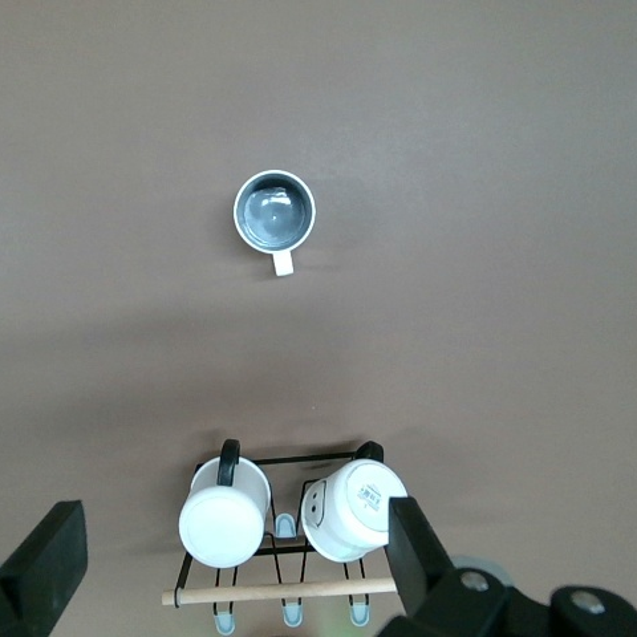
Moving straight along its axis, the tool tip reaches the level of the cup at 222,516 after 13 inches.
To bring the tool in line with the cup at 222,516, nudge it left.
